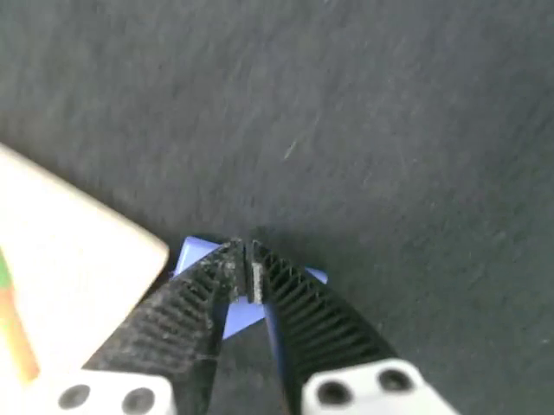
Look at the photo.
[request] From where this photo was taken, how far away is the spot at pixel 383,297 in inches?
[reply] 5.5 inches
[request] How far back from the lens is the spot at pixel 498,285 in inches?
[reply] 5.6 inches
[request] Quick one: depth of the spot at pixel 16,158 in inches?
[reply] 4.5 inches
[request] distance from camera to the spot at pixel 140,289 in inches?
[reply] 4.9 inches
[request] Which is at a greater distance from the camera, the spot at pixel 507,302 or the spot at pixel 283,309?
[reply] the spot at pixel 507,302
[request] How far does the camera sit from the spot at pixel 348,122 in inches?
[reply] 4.8 inches
